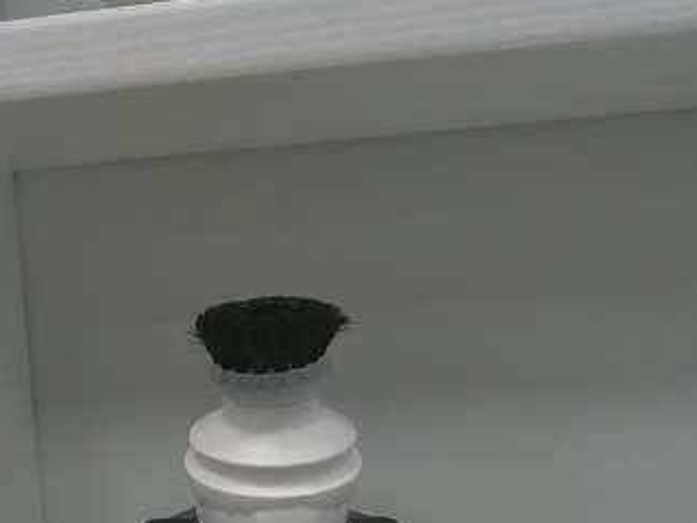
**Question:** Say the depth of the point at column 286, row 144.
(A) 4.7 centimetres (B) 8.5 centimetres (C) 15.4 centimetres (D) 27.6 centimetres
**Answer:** D

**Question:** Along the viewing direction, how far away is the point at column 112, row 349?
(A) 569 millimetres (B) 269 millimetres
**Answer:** B

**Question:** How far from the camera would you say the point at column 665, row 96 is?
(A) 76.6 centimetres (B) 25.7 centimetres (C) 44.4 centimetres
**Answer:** B

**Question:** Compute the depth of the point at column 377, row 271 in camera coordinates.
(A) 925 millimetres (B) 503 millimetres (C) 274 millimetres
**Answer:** C

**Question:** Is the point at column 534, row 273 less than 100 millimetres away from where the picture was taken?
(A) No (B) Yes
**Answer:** A

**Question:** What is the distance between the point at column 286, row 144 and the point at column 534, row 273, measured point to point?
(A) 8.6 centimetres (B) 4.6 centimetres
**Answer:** A

